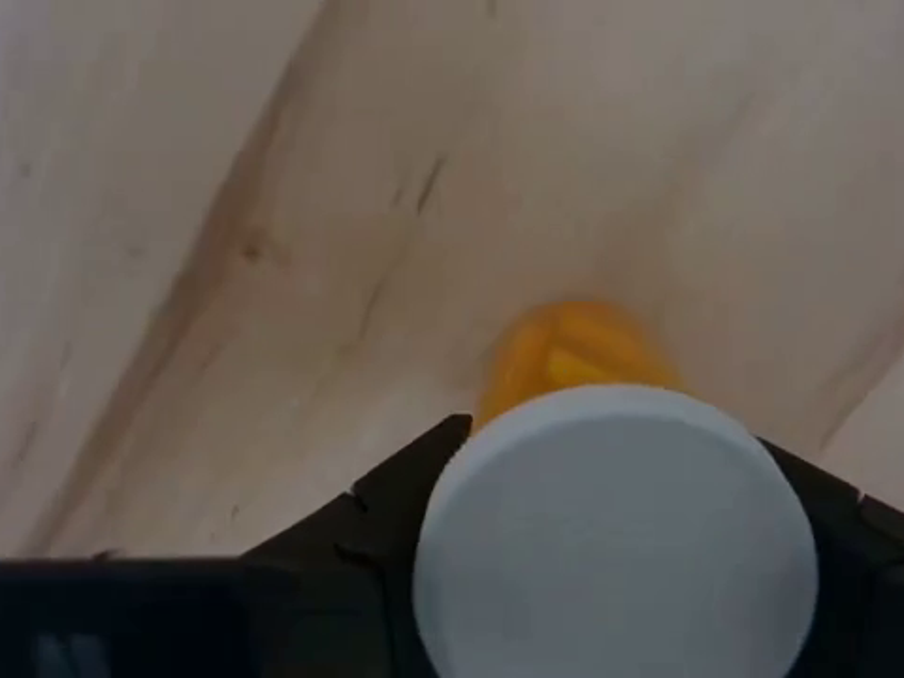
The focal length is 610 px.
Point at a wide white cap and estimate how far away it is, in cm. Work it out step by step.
Pixel: (618, 558)
Endpoints: (422, 532), (810, 532)
Apparent size = 810 − 422 = 388 px
Physical size ≈ 4.0 cm
Distance = focal length × physical size / apparent size = 610 × 4.0 / 388 = 6.3 cm
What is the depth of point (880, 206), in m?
0.116
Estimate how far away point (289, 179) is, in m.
0.099
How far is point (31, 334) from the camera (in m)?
0.100
